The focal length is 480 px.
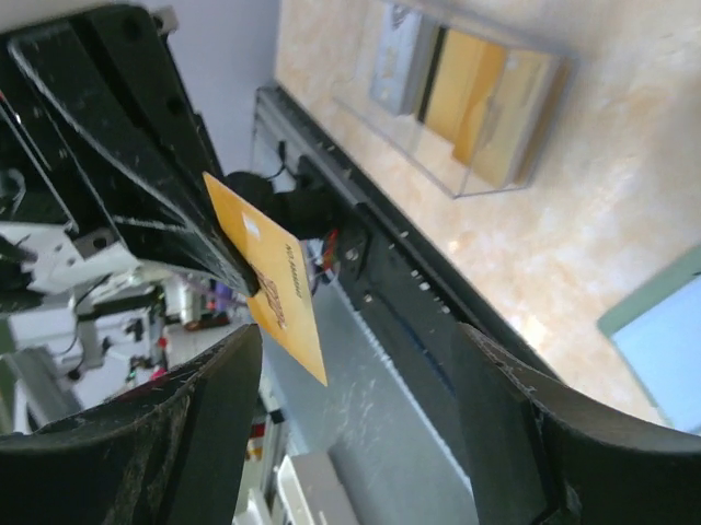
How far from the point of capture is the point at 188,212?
0.601 ft

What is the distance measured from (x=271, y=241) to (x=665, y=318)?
21.8cm

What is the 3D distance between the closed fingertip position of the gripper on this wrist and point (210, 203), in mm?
80

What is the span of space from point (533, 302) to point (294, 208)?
0.31 m

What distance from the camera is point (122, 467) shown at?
0.06 m

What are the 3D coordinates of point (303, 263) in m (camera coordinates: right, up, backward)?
(-0.014, 0.000, -0.143)

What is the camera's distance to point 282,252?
0.496ft

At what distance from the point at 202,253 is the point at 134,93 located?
68mm

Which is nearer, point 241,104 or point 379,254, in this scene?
point 379,254

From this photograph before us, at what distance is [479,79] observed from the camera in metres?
0.32

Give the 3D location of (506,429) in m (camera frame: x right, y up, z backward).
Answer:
(0.030, -0.032, -0.090)

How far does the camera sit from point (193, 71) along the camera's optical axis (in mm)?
729

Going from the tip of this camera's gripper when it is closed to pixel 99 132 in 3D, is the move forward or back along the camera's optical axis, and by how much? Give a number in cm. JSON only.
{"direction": "forward", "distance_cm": 3.2}

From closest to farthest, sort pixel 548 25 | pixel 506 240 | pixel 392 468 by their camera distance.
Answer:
pixel 548 25
pixel 506 240
pixel 392 468

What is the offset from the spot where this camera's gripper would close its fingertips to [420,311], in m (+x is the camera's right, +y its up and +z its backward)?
(0.067, -0.026, -0.313)

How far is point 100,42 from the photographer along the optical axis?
186 millimetres

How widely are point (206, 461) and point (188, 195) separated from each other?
11.8cm

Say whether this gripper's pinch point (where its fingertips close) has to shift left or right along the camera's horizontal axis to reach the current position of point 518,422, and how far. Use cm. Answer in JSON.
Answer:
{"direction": "right", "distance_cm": 2.8}

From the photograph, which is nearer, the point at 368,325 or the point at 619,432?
the point at 619,432

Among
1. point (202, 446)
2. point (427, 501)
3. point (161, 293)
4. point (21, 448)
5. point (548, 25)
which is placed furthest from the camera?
point (161, 293)

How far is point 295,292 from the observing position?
15.8cm

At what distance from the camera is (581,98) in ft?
0.92

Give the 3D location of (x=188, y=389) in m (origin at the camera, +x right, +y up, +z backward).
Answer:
(-0.030, -0.024, -0.090)

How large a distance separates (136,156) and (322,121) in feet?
1.43

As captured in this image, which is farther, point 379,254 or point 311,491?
point 311,491

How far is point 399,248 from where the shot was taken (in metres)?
0.49

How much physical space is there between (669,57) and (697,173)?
6.1 centimetres
